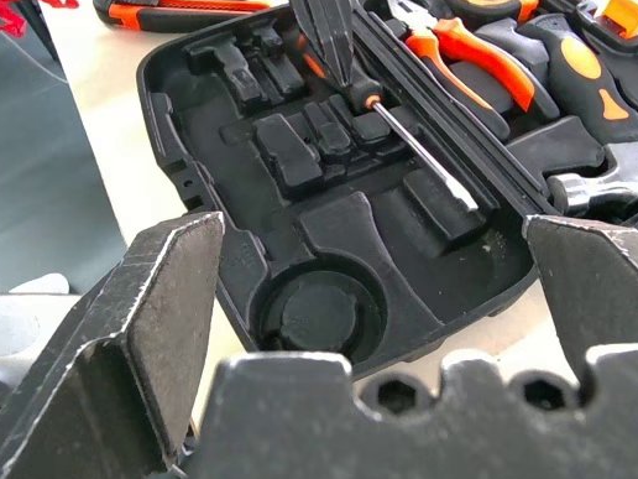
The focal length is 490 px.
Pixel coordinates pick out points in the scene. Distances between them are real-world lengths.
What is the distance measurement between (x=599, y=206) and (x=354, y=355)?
0.464ft

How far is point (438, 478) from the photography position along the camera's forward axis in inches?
1.58

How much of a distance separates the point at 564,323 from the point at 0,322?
0.396 m

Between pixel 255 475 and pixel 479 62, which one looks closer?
pixel 255 475

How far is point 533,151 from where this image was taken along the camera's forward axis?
24.7 centimetres

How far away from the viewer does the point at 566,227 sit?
8.4cm

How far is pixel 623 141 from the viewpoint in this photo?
24.6 cm

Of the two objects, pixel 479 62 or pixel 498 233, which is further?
pixel 479 62

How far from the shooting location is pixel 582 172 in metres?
0.245

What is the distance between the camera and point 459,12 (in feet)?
1.044

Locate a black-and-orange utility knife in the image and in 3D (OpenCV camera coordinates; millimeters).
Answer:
(163,9), at (-109, -162, 342)

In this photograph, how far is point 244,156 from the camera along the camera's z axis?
0.278 meters

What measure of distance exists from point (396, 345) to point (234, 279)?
0.074m

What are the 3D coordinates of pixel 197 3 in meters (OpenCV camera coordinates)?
(-0.086, -0.168, 0.345)

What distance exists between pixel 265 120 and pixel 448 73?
0.109 meters

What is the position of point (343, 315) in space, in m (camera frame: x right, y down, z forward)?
(0.010, 0.032, 0.209)

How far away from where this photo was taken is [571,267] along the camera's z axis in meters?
0.083

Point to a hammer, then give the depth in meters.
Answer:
[620, 166], 0.238 meters
